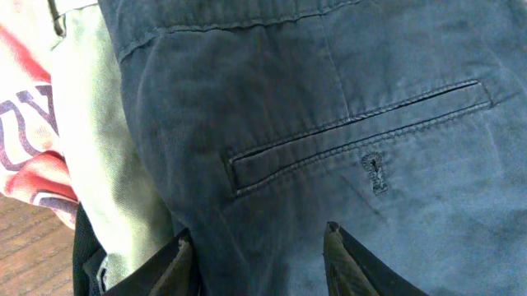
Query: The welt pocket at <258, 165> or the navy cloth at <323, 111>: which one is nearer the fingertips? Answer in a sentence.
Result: It would be the welt pocket.
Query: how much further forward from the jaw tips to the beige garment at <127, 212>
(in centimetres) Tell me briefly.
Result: 1.0 centimeters.
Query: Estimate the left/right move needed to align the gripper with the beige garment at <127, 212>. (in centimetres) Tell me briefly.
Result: Roughly 5.1 centimeters left for the beige garment at <127, 212>.
